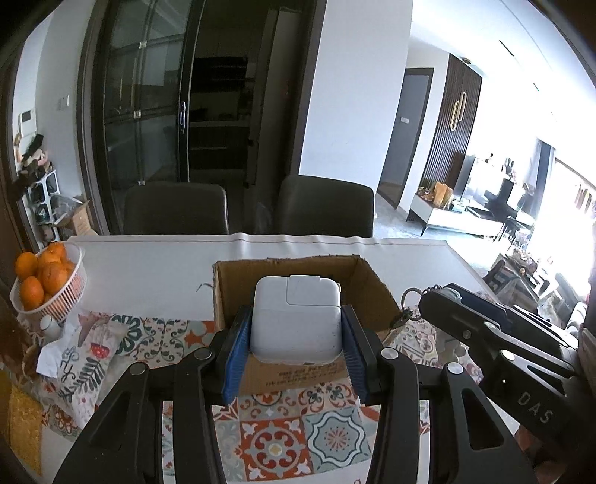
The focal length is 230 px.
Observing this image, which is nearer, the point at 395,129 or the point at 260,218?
the point at 260,218

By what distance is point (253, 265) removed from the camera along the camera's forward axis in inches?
12.80

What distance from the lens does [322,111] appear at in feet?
3.851

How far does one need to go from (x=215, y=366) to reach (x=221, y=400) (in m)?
0.014

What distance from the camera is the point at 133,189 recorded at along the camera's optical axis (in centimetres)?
58.6

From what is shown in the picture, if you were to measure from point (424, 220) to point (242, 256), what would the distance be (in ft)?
8.162

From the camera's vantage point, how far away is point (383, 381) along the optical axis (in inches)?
2.63

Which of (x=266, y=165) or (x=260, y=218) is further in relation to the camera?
(x=260, y=218)

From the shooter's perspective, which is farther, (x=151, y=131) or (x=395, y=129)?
(x=395, y=129)

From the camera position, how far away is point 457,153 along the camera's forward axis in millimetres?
2210

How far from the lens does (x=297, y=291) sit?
4.41 inches

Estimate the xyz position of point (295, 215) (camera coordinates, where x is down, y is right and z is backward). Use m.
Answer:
(-0.138, -0.001, -0.836)

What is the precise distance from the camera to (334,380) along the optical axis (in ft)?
1.118

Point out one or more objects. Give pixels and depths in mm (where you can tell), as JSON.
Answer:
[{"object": "open cardboard box", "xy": [367, 287], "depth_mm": 357}, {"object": "white square power adapter", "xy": [296, 320], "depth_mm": 104}, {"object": "patterned cloth", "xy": [276, 436], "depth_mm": 252}, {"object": "metal key ring", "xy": [410, 298]}]

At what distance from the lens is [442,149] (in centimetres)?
217.2

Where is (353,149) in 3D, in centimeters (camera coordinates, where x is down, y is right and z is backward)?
(-68.4, 38.1, -136.4)

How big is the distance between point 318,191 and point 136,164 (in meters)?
1.320

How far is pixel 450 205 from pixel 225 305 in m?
2.917
